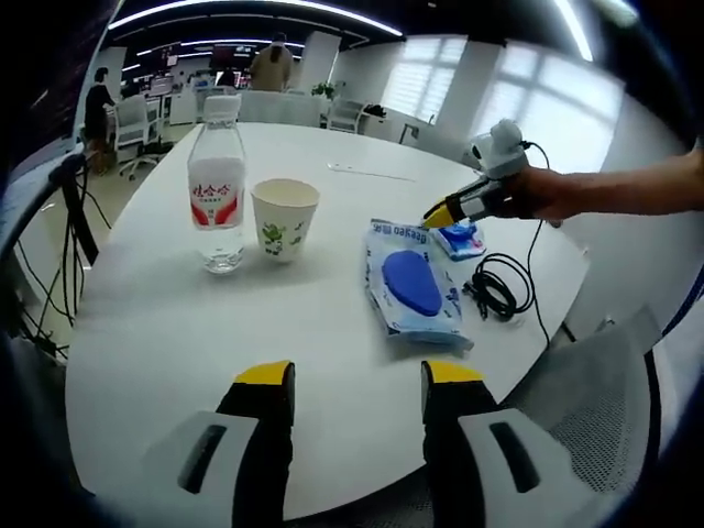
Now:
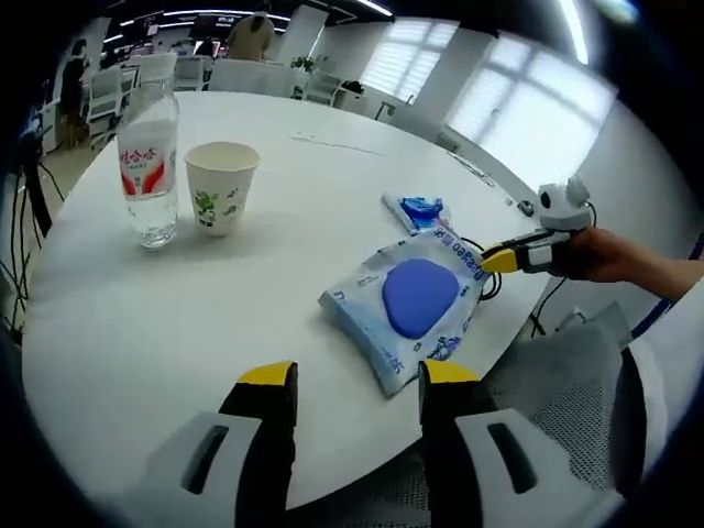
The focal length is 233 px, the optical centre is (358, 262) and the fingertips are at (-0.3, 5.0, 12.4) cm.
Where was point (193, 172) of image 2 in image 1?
[260, 206]
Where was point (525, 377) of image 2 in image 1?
[549, 389]
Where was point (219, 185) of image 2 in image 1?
[287, 218]
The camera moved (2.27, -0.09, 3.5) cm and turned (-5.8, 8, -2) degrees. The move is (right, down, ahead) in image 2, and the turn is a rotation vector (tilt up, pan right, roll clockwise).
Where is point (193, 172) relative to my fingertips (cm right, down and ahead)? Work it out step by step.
Same point in image 1: (260, 206)
Lens distortion: too large to triangulate
Depth ≈ 14.8 cm
Right of the camera ≈ -14.0 cm
Down from the camera ≈ -7.6 cm
Offset = (right, down, depth) - fingertips = (-14.0, -7.6, 14.8) - (-0.3, 5.0, 12.4) = (-13.7, -12.6, 2.4) cm
Between the fingers? no
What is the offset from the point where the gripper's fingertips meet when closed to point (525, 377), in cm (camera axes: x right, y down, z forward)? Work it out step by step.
Same point in image 1: (549, 389)
Lens distortion: too large to triangulate
Depth ≈ 21.7 cm
Right of the camera ≈ 21.6 cm
Down from the camera ≈ 15.0 cm
Offset = (right, down, depth) - fingertips = (21.6, 15.0, 21.7) - (-0.3, 5.0, 12.4) = (21.9, 10.0, 9.3) cm
Between the fingers? no
